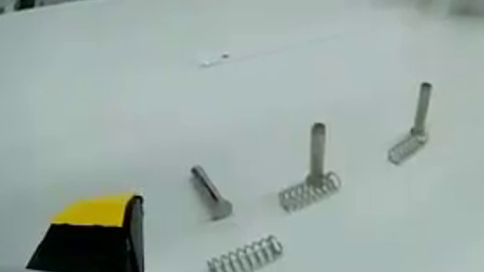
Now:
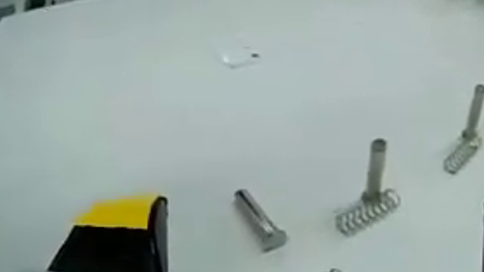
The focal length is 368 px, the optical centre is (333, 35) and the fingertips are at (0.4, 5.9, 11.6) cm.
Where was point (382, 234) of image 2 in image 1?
[322, 212]
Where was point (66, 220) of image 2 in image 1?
[44, 208]
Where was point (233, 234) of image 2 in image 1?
[185, 204]
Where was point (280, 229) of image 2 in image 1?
[227, 201]
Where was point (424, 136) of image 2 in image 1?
[373, 130]
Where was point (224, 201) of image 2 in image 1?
[181, 177]
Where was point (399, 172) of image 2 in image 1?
[342, 158]
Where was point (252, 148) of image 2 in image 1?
[212, 135]
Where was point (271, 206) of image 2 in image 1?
[222, 183]
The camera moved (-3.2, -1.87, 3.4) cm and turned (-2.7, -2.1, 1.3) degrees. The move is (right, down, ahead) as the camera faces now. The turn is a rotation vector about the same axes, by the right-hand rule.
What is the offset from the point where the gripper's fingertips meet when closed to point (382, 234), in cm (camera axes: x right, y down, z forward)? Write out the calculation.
In image 1: (322, 212)
Lens distortion: too large to triangulate
Estimated depth ≈ 23.8 cm
Right of the camera ≈ 3.6 cm
Down from the camera ≈ 14.5 cm
Offset = (right, down, depth) − fingertips = (3.6, 14.5, 23.8) − (0.4, 5.9, 11.6) = (3.2, 8.6, 12.2) cm
Between the fingers? no
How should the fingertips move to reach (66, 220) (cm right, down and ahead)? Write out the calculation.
In image 1: (44, 208)
Lens distortion: too large to triangulate
Estimated depth ≈ 21.3 cm
Right of the camera ≈ -21.8 cm
Down from the camera ≈ 15.2 cm
Offset = (right, down, depth) − fingertips = (-21.8, 15.2, 21.3) − (0.4, 5.9, 11.6) = (-22.2, 9.3, 9.7) cm
Between the fingers? no
